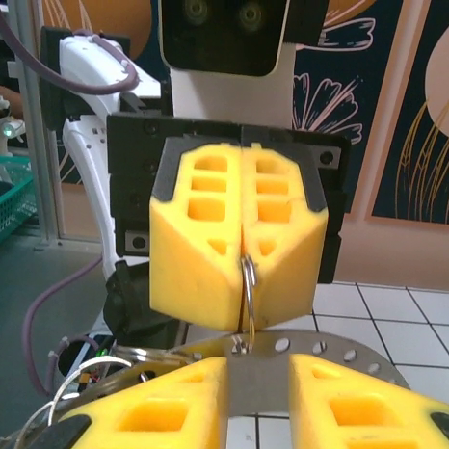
Lateral offset, tool tip to the grey perforated metal plate at (329, 350)?

Right: 1.9 centimetres.

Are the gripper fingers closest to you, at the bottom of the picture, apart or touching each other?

Apart

I want to know how far the grey perforated metal plate at (329, 350) is from the camera.

10.3 centimetres.

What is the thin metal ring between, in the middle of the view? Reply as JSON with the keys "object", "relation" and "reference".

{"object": "metal ring", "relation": "between", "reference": "yellow gripper fingers"}

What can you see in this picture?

A robot gripper with yellow fingers holds a metal ring in front of a white-tiled surface, with another pair of yellow fingers in the foreground and a wall with floral and abstract art behind.

